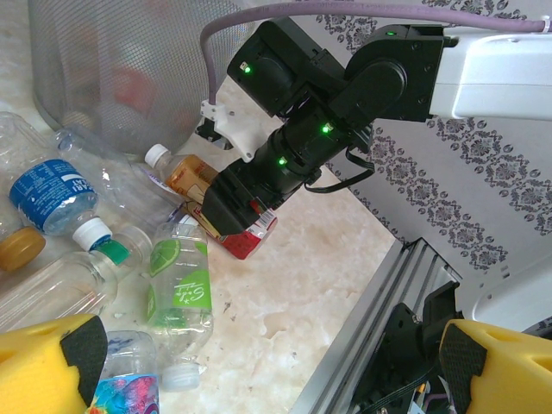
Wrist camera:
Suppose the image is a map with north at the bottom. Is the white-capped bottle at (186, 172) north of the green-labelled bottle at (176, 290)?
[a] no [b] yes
a
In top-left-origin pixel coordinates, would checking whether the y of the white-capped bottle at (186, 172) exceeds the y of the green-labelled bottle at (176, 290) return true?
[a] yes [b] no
b
